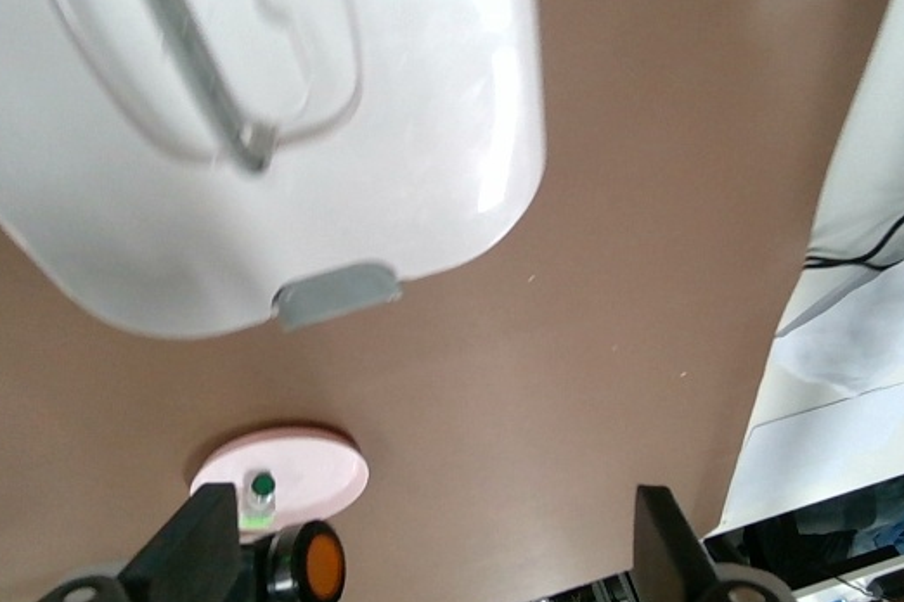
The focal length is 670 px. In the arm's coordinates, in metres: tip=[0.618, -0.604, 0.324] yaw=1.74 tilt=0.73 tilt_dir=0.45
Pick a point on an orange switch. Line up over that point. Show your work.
Orange switch: at (312, 569)
Going straight down, the gripper lands at: (348, 136)
Gap right in the picture ≈ -0.067 m
Gap up in the picture ≈ -0.230 m
Picture right, in the arm's axes = (cos(yaw), sin(yaw)) = (cos(1.74), sin(1.74)) = (-0.168, 0.986)
Picture up, in the arm's axes = (-sin(yaw), cos(yaw)) = (-0.986, -0.168)
Move = gap right × picture right + gap up × picture up = -0.067 × (-0.168, 0.986) + (-0.230) × (-0.986, -0.168) = (0.238, -0.027) m
New position = tip + move = (0.618, -0.604) + (0.238, -0.027) = (0.856, -0.631) m
Length of the move = √(0.238² + (-0.027)²) = 0.240 m
Lined up before the move (within 0.02 m)? 0.240 ≥ 0.02, so no
